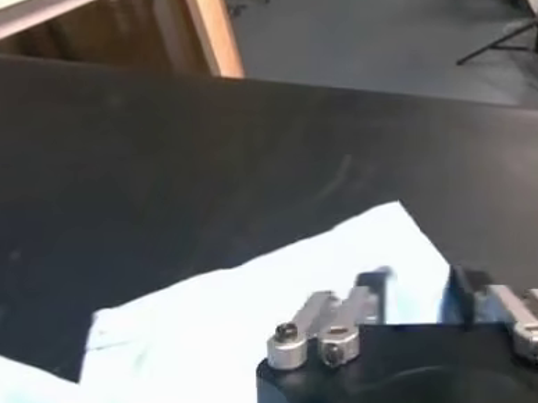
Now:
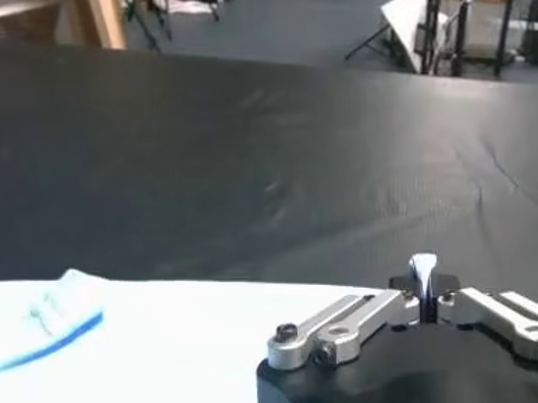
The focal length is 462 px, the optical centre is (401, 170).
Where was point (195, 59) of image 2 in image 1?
[273, 87]
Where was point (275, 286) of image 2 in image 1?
out of view
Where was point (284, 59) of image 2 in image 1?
out of view
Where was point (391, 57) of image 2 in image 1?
out of view
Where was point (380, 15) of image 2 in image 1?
out of view
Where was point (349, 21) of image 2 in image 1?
out of view
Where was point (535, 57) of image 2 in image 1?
out of view
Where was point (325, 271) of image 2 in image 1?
out of view
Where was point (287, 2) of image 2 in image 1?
out of view
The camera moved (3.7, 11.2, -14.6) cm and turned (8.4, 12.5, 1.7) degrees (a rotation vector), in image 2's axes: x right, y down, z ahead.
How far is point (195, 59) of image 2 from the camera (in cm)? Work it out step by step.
Same point in image 1: (273, 87)
Lens distortion: small
Corrected for the turn = (273, 87) rotated by (-8.4, -12.5, -1.7) degrees = (157, 157)
Disparity in y = 157 - 59 = 98 px
Pixels from centre = 157 - 170 = -13 px
Depth = (focal length * move down - pixels from centre * move ahead) / disparity = (462 * 11.2 - (-13) * (-14.6)) / 98 = (5174.4 - 189.8) / 98 = 4984.6 / 98 = 50.9 cm
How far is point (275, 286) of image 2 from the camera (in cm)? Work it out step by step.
Same point in image 1: out of view, so can't triangulate
Estimated depth ≈ 21.9 cm
